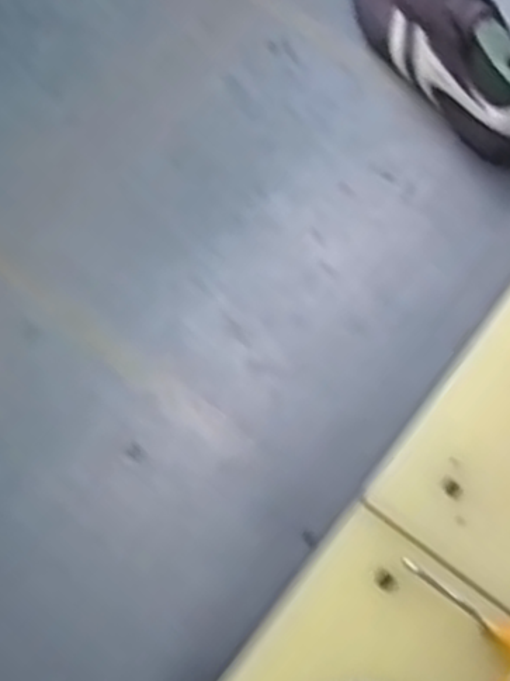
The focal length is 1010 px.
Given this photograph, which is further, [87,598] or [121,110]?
[121,110]

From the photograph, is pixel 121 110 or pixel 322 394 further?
pixel 121 110

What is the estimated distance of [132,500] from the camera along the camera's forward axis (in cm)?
77.8

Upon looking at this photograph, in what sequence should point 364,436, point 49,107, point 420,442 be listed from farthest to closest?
point 49,107 > point 364,436 > point 420,442

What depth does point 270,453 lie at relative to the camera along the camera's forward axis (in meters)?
0.789

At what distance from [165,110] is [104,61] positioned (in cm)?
7.6

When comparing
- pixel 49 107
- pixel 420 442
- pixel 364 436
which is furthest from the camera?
pixel 49 107

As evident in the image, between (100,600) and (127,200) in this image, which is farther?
(127,200)

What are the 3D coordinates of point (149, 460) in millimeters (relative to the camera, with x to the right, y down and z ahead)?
(-80, 91, 783)

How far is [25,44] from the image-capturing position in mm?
913

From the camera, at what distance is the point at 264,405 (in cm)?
80.4

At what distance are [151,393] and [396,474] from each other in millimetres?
208

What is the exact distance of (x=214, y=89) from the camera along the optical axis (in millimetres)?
897

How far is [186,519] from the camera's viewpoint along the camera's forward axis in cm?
77.6

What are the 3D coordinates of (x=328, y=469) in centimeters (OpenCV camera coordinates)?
(5.7, 9.8, 78.7)

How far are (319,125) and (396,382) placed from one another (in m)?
0.237

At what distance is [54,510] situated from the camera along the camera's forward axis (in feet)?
2.553

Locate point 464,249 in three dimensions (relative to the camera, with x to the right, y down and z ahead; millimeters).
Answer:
(179, -78, 857)

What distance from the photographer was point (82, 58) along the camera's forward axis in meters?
0.911

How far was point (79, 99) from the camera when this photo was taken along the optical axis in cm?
89.6

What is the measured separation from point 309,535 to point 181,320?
0.200 m

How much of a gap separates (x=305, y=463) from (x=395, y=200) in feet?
0.791

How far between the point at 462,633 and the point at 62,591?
11.72 inches
